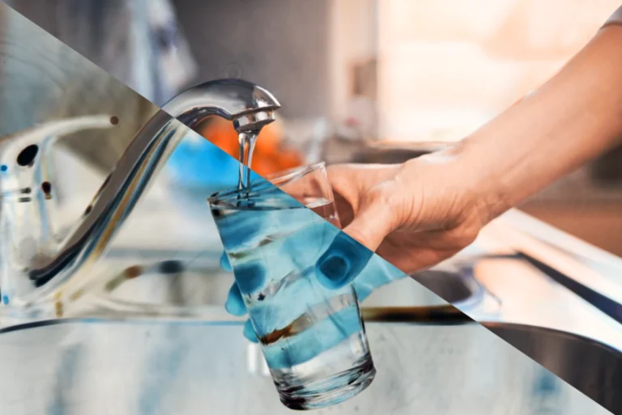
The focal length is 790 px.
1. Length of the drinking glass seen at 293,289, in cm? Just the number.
14.1
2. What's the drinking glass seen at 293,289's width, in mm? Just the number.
65
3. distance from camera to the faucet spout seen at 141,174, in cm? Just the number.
49.0
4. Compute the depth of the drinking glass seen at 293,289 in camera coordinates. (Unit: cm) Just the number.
47.8
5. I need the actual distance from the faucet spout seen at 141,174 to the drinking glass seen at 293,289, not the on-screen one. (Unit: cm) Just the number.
11.8
